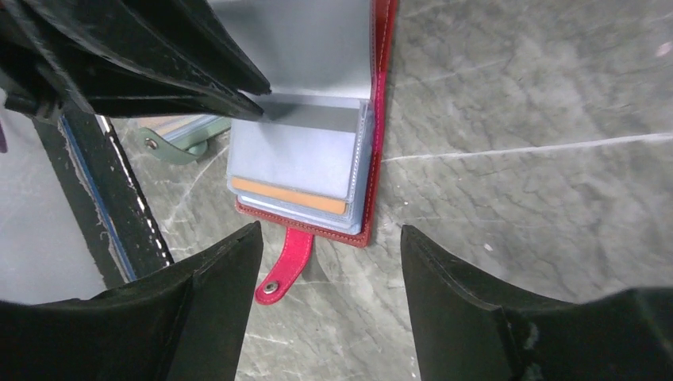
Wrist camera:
Input: Tell me the distance from the viewpoint to the surface at 640,163. (in millimeters) A rough figure will do. Format: JSON
Output: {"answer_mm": 142}
Input: Tell me the distance from the viewpoint to the surface at 209,243. (in millimeters) A rough figure will do. Format: JSON
Output: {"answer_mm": 280}
Input: Tell me the distance from the viewpoint to the surface at 532,167. (in millimeters) A rough figure will do. Format: JSON
Output: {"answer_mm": 162}
Input: Tell me the distance from the viewpoint to the surface at 87,86. (in millimeters) A rough figure will do. Format: JSON
Output: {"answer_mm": 139}
Input: Tell me the distance from the viewpoint to the surface at 55,171. (in millimeters) A rough figure will do. Format: JSON
Output: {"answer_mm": 375}
Input: Tell me the distance from the viewpoint to the surface at 267,245. (in millimeters) A rough figure will do. Format: JSON
Output: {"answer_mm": 249}
Input: From the camera, how far is the surface at 444,244 in millimeters? A rough figure will do. Format: JSON
Output: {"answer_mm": 188}
Input: For the log: distance between the surface at 640,163 and the surface at 444,244 in millimeters? A rough figure will do. Format: JSON
Output: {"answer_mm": 92}
